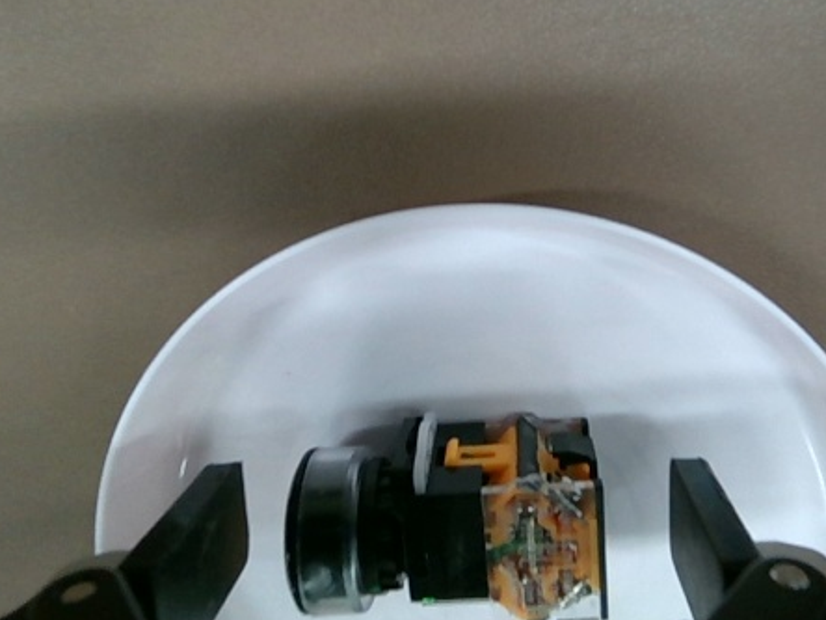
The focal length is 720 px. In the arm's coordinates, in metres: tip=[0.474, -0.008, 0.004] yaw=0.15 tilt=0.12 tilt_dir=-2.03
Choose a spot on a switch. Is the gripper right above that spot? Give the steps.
Switch: pixel (449, 529)
Where the gripper would land: (456, 473)
Gap right in the image ≈ 0.001 m
Gap up in the image ≈ -0.002 m
Image right, in the arm's axes = (cos(yaw), sin(yaw)) = (cos(0.15), sin(0.15)) = (0.989, 0.149)
Image up, in the arm's axes = (-sin(yaw), cos(yaw)) = (-0.149, 0.989)
Move = gap right * image right + gap up * image up = 0.001 * (0.989, 0.149) + (-0.002) * (-0.149, 0.989) = (0.001, -0.002) m
New position = tip + move = (0.474, -0.008) + (0.001, -0.002) = (0.475, -0.010) m
Distance to move = sqrt(0.001^2 + (-0.002)^2) = 0.002 m
Lined up (within 0.02 m)? 0.002 < 0.02, so yes
